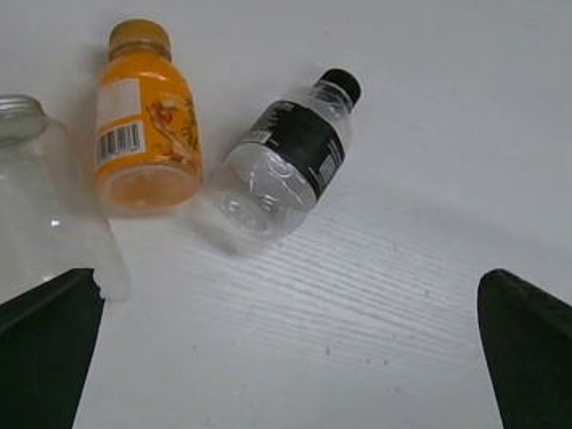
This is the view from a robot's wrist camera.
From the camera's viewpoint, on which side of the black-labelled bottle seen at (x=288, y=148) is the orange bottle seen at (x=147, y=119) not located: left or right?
right
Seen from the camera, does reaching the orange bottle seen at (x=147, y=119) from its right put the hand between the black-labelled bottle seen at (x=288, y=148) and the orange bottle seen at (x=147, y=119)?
yes
